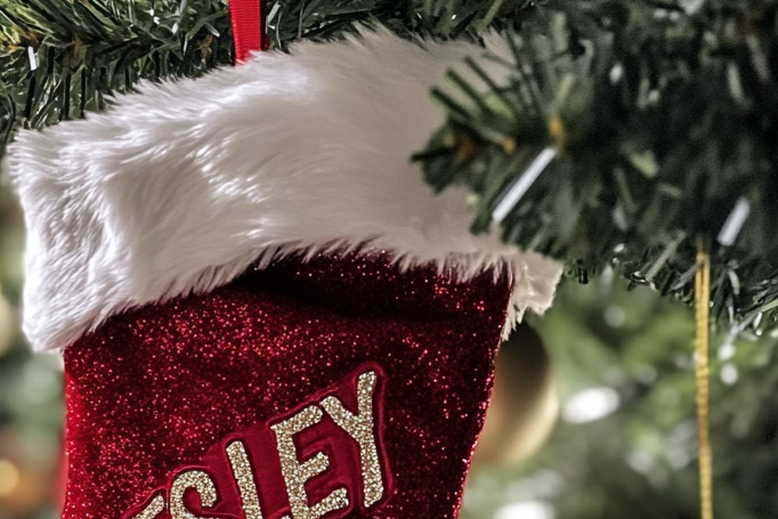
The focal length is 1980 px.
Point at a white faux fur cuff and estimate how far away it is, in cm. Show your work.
Location: (245, 181)
Opposite edges: (25, 219), (437, 126)
Span in the image = √((437 - 25)² + (219 - 126)²) = 422 px
True span ≈ 13.9 cm
Distance from the camera = focal length · true span / span in the image = 1980 · 13.9 / 422 = 65.2 cm
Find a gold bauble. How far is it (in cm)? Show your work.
Location: (518, 400)
Opposite edges: (505, 463), (534, 330)
Span in the image = √((534 - 505)² + (463 - 330)²) = 136 px
True span ≈ 5.8 cm
Distance from the camera = focal length · true span / span in the image = 1980 · 5.8 / 136 = 84.4 cm
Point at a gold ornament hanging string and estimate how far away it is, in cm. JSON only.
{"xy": [704, 454], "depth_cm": 69.3}
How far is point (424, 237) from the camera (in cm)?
64.2
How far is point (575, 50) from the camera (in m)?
0.567
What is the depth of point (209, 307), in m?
0.703
